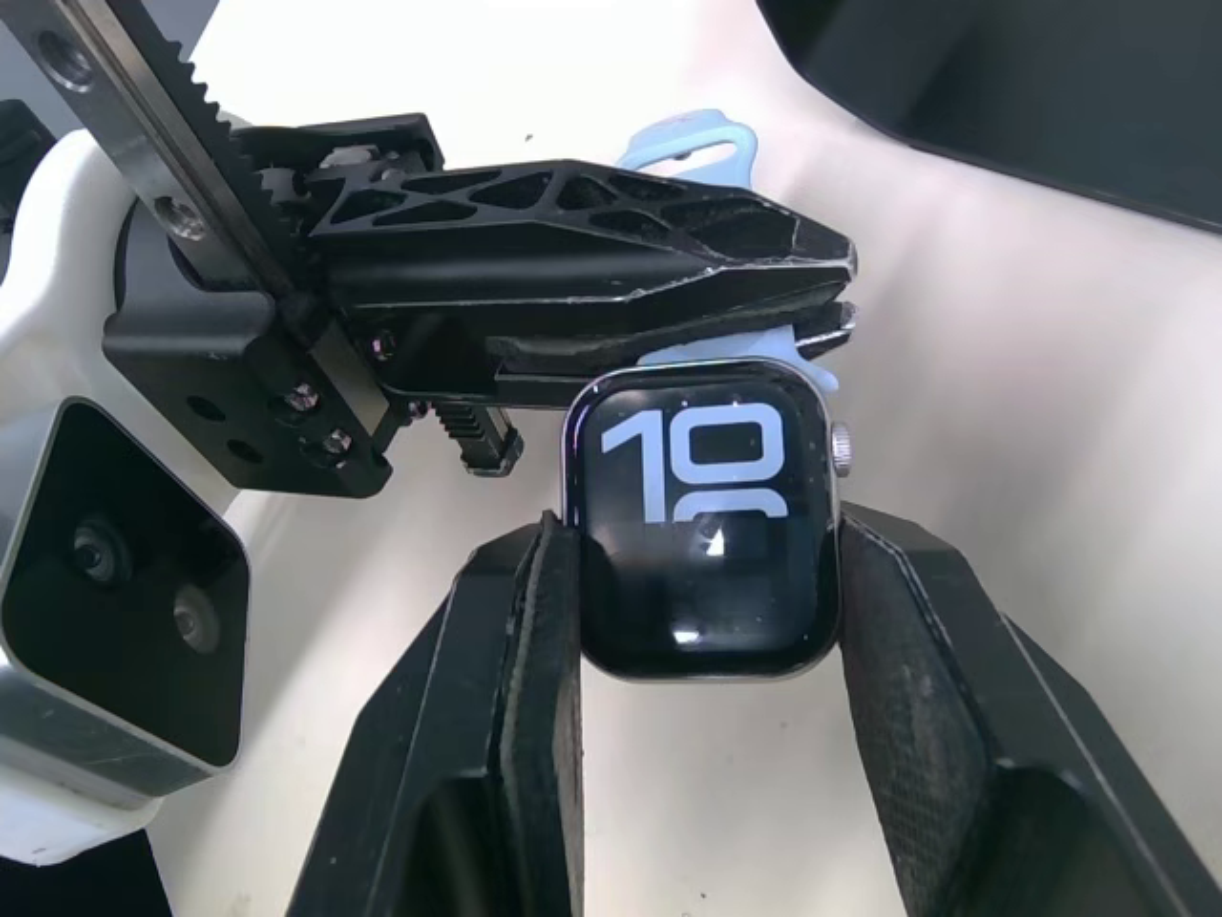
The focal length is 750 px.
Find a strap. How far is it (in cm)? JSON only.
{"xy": [688, 142], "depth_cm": 12.3}
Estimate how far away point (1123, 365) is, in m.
0.123
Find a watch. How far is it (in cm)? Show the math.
Position in the image: (705, 520)
Endpoints: (689, 366), (718, 676)
Apparent span = sqrt((718 - 689)^2 + (676 - 366)^2) = 311 px
Actual span: about 3.8 cm
Distance = focal length * actual span / apparent span = 750 * 3.8 / 311 = 9.2 cm
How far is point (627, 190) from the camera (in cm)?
10.1
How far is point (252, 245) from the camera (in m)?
0.097
